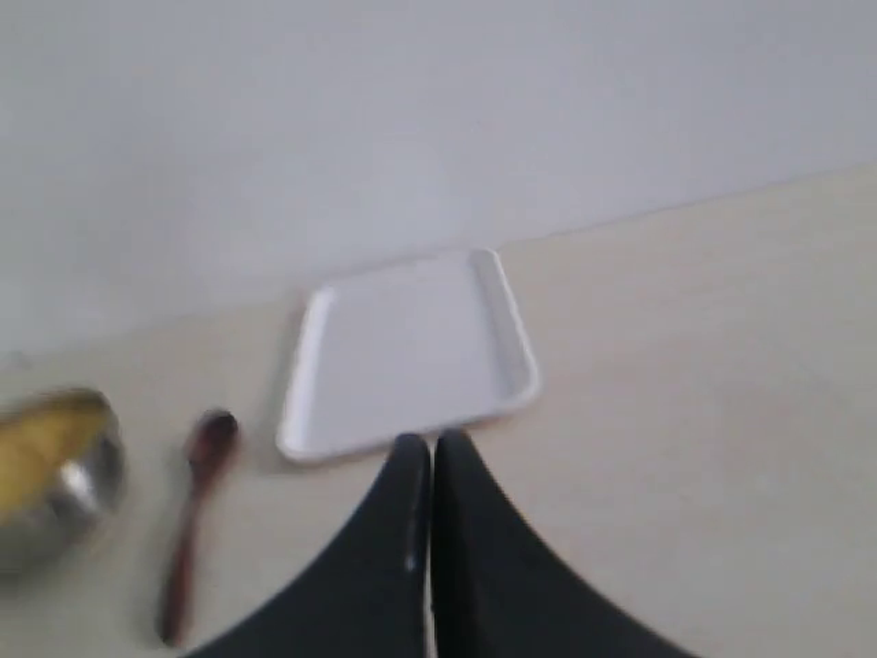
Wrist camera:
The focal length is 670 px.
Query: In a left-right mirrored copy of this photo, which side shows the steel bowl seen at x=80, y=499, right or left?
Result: Right.
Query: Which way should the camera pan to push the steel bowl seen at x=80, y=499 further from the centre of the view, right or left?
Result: Right.
